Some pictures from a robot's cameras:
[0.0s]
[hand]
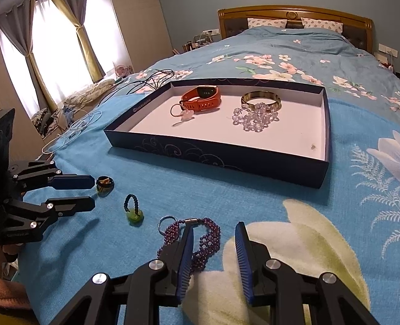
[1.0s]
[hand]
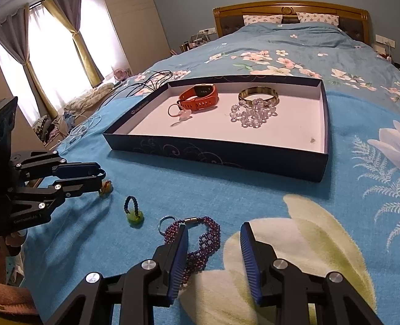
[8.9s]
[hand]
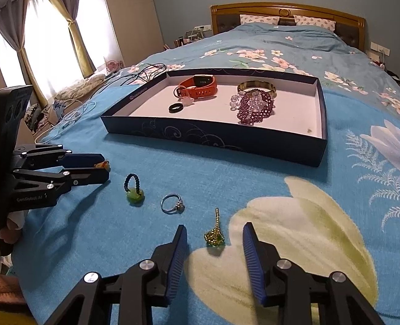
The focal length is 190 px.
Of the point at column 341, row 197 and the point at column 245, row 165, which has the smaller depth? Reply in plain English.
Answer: The point at column 341, row 197, I think.
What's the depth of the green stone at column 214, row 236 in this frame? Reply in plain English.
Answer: Maybe 120 mm.
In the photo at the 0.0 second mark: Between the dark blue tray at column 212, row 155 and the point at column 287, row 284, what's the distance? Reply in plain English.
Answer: Around 138 mm.
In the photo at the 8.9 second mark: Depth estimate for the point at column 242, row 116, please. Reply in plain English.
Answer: Maybe 217 mm.
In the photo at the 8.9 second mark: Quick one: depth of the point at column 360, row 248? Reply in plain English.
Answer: Looks like 86 mm.
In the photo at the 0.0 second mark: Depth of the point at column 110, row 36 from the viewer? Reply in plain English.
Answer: Maybe 1989 mm.
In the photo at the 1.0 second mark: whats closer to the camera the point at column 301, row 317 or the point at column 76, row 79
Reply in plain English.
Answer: Looks like the point at column 301, row 317.
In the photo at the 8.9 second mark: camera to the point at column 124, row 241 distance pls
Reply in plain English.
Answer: Looks like 134 mm.
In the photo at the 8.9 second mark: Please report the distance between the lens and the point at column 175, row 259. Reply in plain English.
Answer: Approximately 88 mm.
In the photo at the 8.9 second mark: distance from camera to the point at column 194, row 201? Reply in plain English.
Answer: It's 151 mm away.
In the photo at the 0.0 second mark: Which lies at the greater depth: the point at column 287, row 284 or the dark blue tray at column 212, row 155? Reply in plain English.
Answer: The dark blue tray at column 212, row 155 lies farther out.
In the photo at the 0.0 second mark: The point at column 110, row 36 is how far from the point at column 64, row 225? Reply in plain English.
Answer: Roughly 2803 mm.
